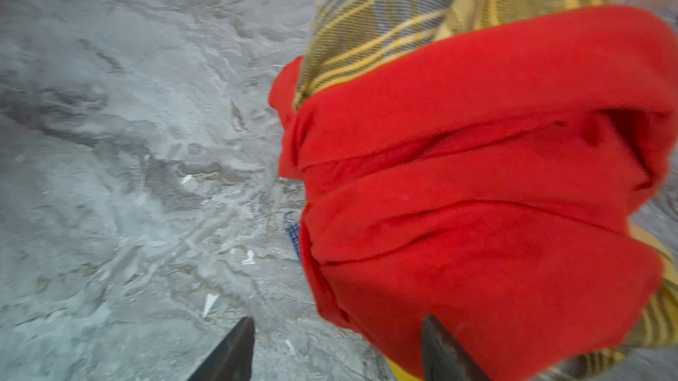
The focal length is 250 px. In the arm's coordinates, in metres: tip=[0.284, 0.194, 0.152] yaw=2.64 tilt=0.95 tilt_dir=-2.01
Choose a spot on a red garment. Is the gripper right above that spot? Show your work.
Red garment: pixel (479, 163)
Spot straight below the gripper: (347, 327)
Error right in the image ≈ 0.057 m
Error up in the image ≈ 0.052 m
Image right, in the arm's axes = (cos(yaw), sin(yaw)) = (cos(2.64), sin(2.64)) = (-0.877, 0.481)
Image up, in the arm's axes = (-sin(yaw), cos(yaw)) = (-0.481, -0.877)
Move = error right × image right + error up × image up = 0.057 × (-0.877, 0.481) + 0.052 × (-0.481, -0.877) = (-0.075, -0.018) m
Goal = tip + move = (0.284, 0.194) + (-0.075, -0.018) = (0.209, 0.176) m
Length of the move = √((-0.075)² + (-0.018)²) = 0.077 m
Lined up (within 0.02 m)? 0.077 ≥ 0.02, so no
